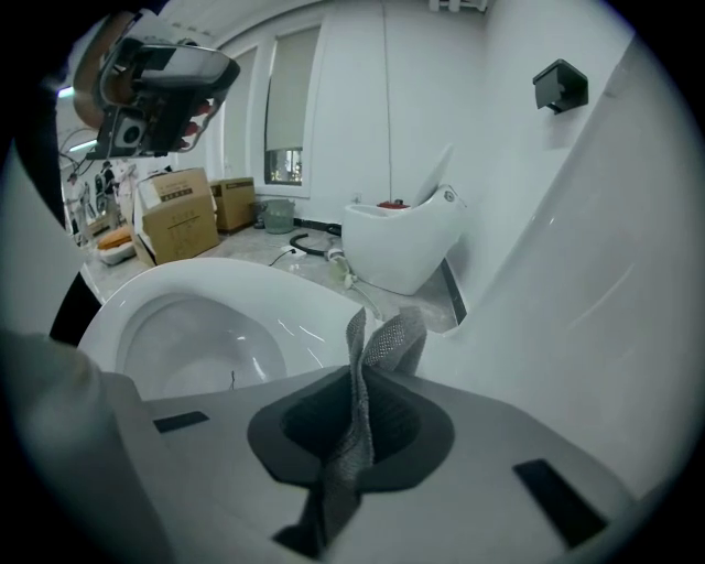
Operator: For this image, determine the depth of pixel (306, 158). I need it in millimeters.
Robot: In this image, the depth of pixel (306, 158) is roughly 1522 millimeters.
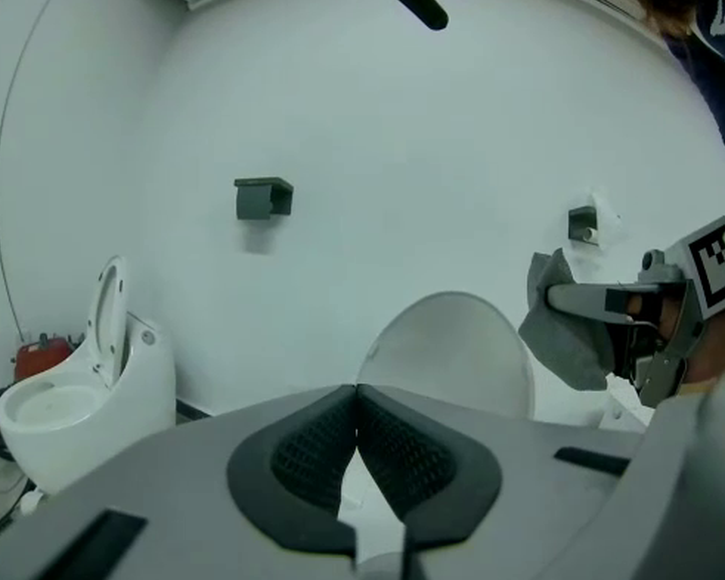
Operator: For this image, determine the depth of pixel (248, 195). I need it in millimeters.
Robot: In this image, the depth of pixel (248, 195) is roughly 677 millimeters.
